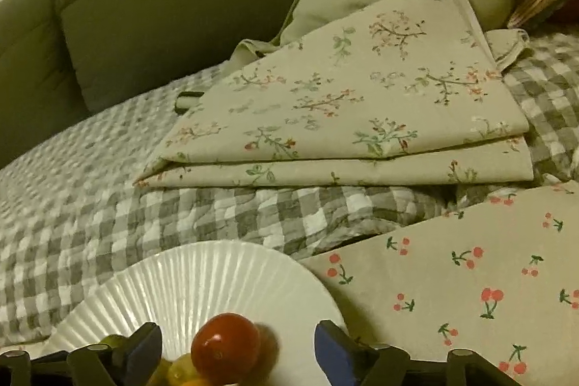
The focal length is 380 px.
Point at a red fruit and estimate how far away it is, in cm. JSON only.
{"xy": [225, 348], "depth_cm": 17.7}
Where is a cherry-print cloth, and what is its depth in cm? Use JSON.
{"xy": [518, 293], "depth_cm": 15.2}
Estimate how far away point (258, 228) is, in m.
0.250
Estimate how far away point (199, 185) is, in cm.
28.4
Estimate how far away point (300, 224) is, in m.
0.237
